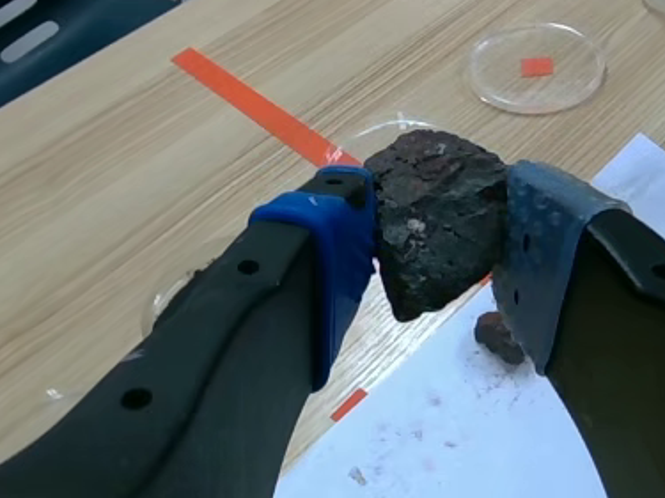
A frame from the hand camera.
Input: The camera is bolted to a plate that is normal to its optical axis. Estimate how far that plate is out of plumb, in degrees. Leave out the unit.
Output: 50
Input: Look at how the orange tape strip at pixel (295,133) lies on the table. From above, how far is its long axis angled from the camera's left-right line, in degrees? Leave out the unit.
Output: 49
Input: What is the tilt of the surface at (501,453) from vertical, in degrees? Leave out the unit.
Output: 89
